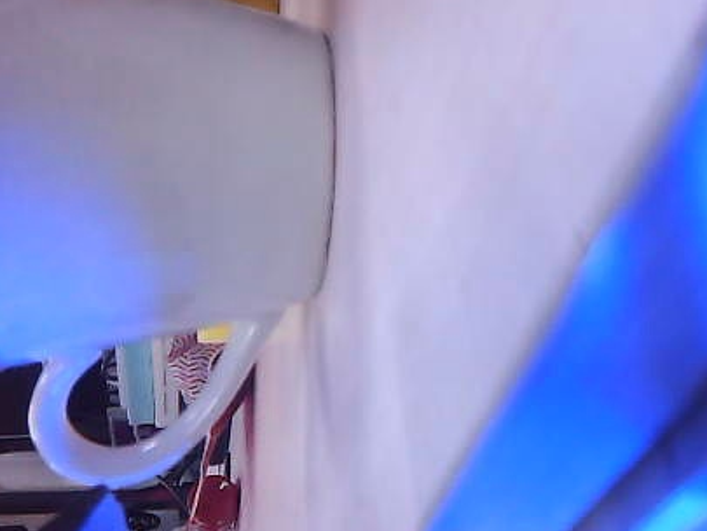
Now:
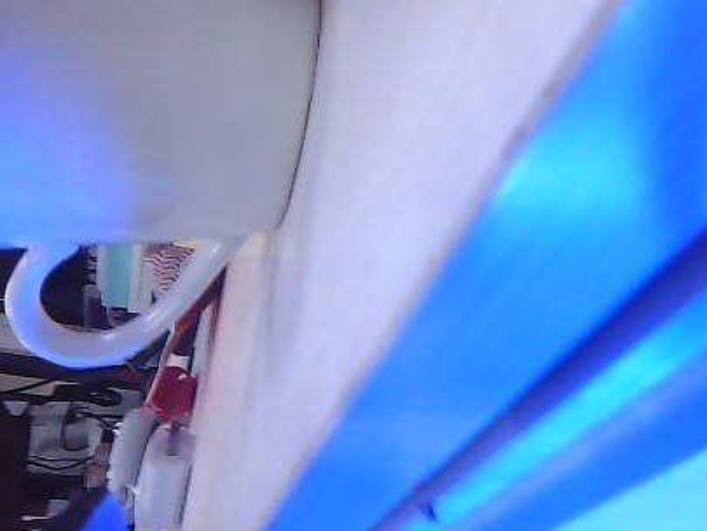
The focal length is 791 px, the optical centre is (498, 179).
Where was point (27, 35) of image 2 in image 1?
[16, 118]
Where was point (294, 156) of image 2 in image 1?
[325, 210]
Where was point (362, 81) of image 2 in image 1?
[406, 93]
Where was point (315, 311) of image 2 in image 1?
[390, 370]
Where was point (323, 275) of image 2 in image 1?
[394, 325]
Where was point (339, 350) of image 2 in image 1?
[439, 405]
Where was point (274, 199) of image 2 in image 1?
[311, 263]
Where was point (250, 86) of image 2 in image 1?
[268, 140]
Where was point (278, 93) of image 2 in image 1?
[299, 144]
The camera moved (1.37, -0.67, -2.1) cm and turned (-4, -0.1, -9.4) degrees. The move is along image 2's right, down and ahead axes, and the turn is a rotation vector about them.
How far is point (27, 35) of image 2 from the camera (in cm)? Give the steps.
Match in image 1: (16, 118)
Lens distortion: small
With the camera's turn undone = (16, 118) rotated by (4, 0.1, 9.4) degrees = (34, -17)
Disparity in y = -17 − 35 = -52 px
Pixels from centre = -17 − 179 = -196 px
Depth = (focal length × move down − pixels from centre × move ahead) / disparity = (791 × (-0.67) − (-196) × (-2.1)) / (-52) = (-529.97 − 411.6) / (-52) = -941.57 / (-52) = 18.1 cm
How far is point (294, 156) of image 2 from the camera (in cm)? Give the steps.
Match in image 1: (325, 210)
Lens distortion: small
With the camera's turn undone = (325, 210) rotated by (4, 0.1, 9.4) degrees = (328, 126)
Disparity in x = 328 − 294 = 34 px
Pixels from centre = 328 − 498 = -170 px
Depth = (focal length × move right − pixels from centre × move ahead) / disparity = (791 × 1.37 − (-170) × (-2.1)) / 34 = (1083.67 − 357) / 34 = 726.67 / 34 = 21.4 cm
